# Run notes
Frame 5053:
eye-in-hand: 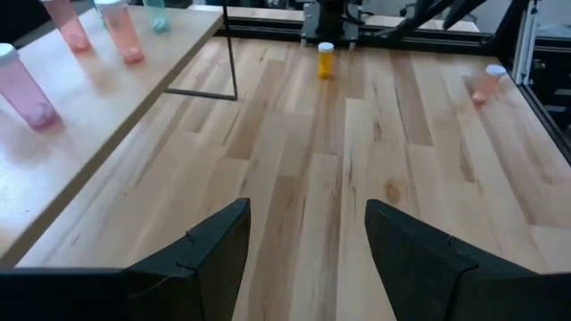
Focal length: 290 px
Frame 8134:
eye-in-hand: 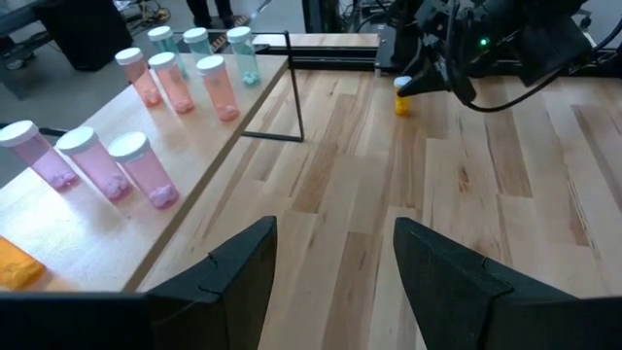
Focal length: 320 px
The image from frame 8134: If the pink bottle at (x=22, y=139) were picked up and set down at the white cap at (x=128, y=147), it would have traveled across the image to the right.
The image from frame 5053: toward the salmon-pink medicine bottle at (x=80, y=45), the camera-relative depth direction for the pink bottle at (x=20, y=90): farther
